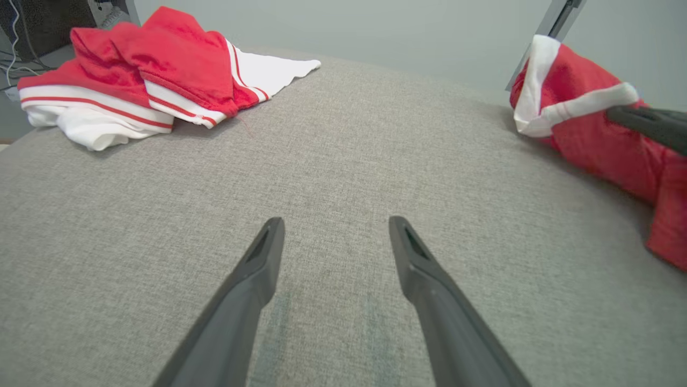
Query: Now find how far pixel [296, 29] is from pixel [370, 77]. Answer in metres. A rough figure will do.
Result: 0.39
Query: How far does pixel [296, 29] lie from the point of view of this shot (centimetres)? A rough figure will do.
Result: 61
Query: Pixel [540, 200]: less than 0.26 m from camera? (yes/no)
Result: Yes.
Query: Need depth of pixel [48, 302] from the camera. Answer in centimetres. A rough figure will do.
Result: 13
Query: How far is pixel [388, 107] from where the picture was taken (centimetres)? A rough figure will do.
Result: 27
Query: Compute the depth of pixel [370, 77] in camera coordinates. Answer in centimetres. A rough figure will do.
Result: 34
